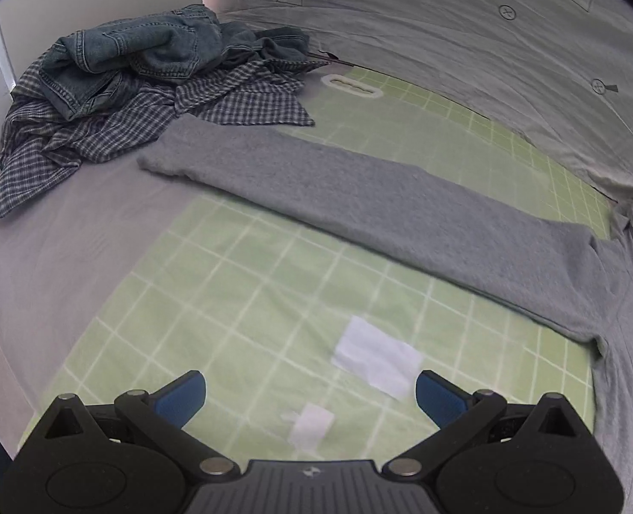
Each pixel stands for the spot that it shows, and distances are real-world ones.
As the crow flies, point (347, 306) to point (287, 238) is 3.0in.
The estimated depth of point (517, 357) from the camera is 8.5in.
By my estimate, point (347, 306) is 9.0in from the camera.
